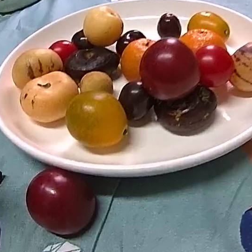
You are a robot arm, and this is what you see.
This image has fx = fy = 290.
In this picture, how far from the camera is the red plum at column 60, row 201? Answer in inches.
roughly 5.9 in

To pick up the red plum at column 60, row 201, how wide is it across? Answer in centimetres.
roughly 4.3 cm

